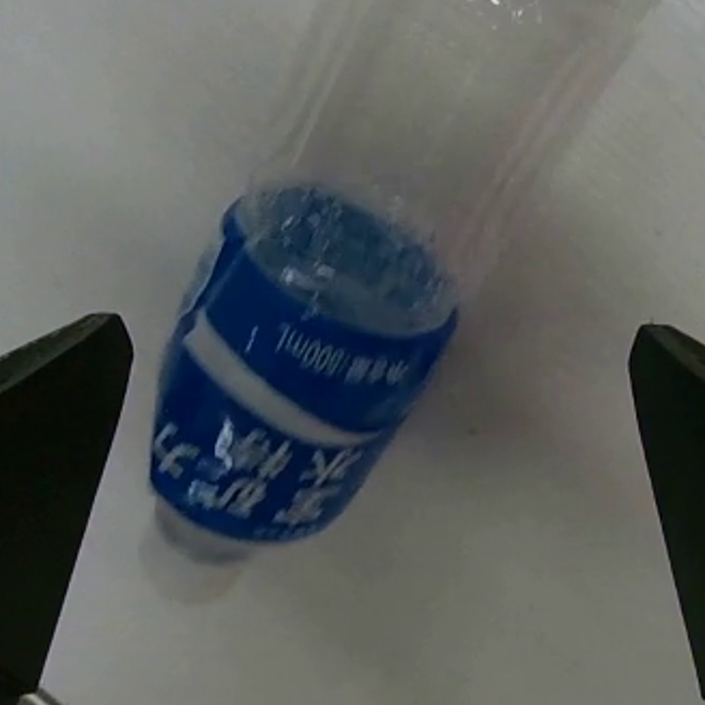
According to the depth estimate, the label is 180 mm from the camera.
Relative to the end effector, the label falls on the left.
